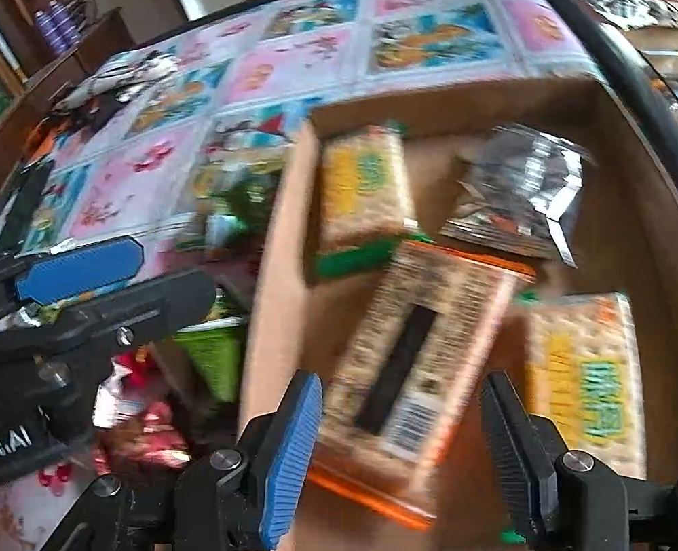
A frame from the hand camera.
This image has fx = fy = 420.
Q: In the actual world, the silver pouch at (520, 196) is how far from the point at (201, 362)? A rough figure will do. Spell it out.
A: Seven inches
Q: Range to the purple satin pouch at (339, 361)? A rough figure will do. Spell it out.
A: Purple satin pouch not visible
Q: Point to a green-ended cracker pack.
A: (364, 203)
Q: Point to the box.
A: (663, 237)
Q: How far is the point at (187, 442) away from the point at (341, 486)? A rough figure will do. Spell it out.
A: Four inches
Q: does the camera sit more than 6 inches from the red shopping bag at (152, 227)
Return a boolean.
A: Red shopping bag not found
